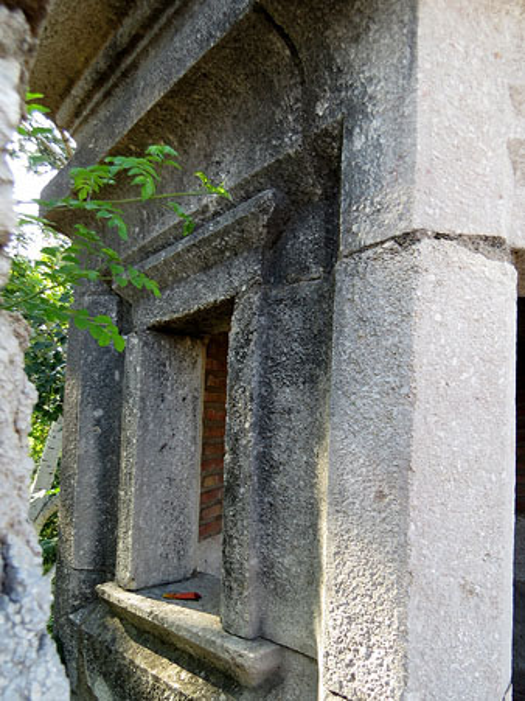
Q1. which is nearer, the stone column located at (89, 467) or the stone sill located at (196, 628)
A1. the stone sill

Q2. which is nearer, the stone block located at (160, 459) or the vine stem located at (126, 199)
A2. the vine stem

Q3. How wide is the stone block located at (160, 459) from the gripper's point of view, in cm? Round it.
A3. 24 cm

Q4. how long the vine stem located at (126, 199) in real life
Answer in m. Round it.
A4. 0.46 m

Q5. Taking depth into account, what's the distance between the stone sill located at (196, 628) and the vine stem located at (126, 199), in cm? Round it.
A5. 109 cm

